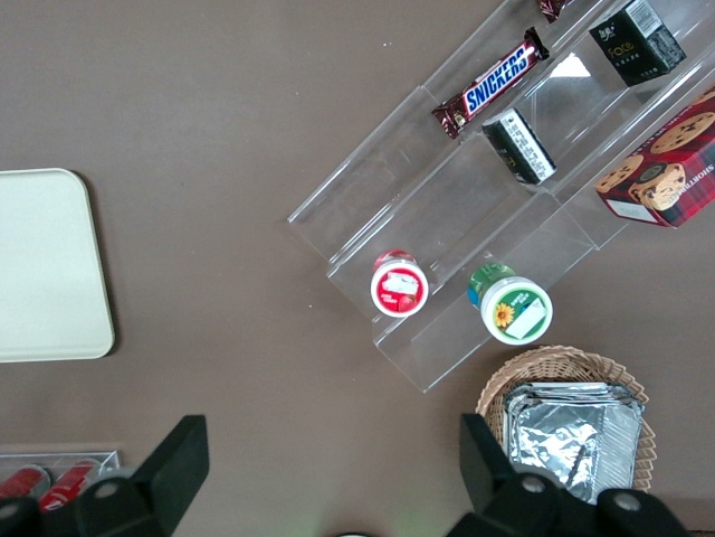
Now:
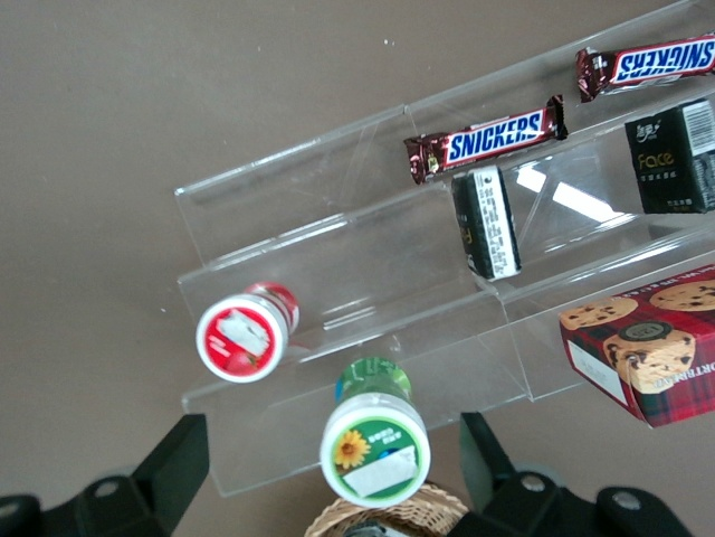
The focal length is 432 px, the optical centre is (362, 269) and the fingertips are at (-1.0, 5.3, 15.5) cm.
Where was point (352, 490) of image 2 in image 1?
[513, 337]
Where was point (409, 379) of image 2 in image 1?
[512, 269]
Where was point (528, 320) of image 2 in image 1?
[574, 198]
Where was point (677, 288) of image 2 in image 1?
[666, 134]
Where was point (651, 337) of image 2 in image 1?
[656, 175]
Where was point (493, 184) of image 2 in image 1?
[515, 120]
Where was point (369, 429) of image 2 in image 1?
[509, 299]
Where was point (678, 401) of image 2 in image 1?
[686, 205]
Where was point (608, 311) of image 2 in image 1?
[625, 170]
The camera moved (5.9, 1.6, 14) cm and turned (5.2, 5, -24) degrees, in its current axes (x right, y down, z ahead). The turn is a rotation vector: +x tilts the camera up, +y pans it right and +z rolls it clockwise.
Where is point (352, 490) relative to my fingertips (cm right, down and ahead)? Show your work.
Same point in image 1: (513, 337)
Lens distortion: small
Without the rotation = (513, 337) rotated by (-5.2, -5, 24) degrees = (428, 423)
Disparity in x = 428 - 352 = 76 px
Pixels from centre = 428 - 362 = 66 px
Depth = (focal length * move right - pixels from centre * move ahead) / disparity = (432 * 5.9 - 66 * 14) / 76 = (2548.8 - 924) / 76 = 1624.8 / 76 = 21.4 cm
Right of the camera ~ -0.5 cm
Down from the camera ~ 11.1 cm
Offset = (right, down, depth) - fingertips = (-0.5, 11.1, 21.4) - (-1.0, 5.3, 15.5) = (0.5, 5.8, 5.9) cm
Between the fingers? no
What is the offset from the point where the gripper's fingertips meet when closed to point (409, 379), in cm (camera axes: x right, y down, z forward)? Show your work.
Same point in image 1: (512, 269)
Lens distortion: small
Without the rotation = (512, 269) rotated by (-5.2, -5, 24) degrees = (453, 359)
Disparity in x = 453 - 409 = 44 px
Pixels from centre = 453 - 362 = 91 px
Depth = (focal length * move right - pixels from centre * move ahead) / disparity = (432 * 5.9 - 91 * 14) / 44 = (2548.8 - 1274) / 44 = 1274.8 / 44 = 29.0 cm
Right of the camera = (x - centre x) * depth / focal length = (409 - 362) * 29.0 / 432 = 3.2 cm
Down from the camera = (y - centre y) * depth / focal length = (379 - 269) * 29.0 / 432 = 7.4 cm
Offset = (right, down, depth) - fingertips = (3.2, 7.4, 29.0) - (-1.0, 5.3, 15.5) = (4.2, 2.1, 13.5) cm
Between the fingers? no
